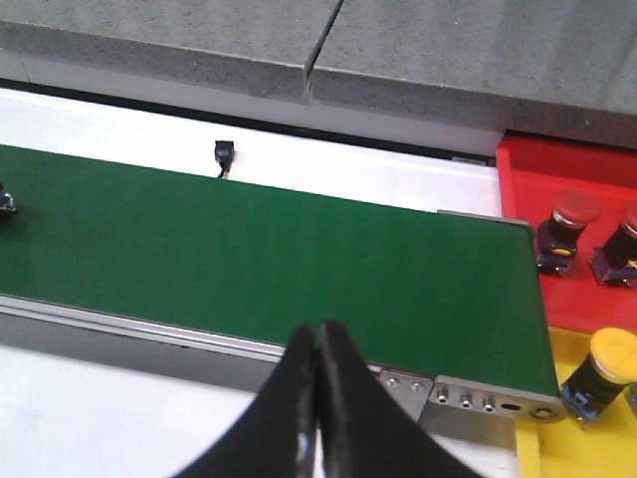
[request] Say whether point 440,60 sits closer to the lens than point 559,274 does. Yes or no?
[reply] no
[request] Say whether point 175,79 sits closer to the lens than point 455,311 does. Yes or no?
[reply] no
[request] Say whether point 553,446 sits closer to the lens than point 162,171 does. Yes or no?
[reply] yes
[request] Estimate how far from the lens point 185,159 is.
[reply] around 55.1 cm
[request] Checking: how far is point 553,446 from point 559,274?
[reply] around 15.7 cm
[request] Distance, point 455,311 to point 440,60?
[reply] around 31.8 cm
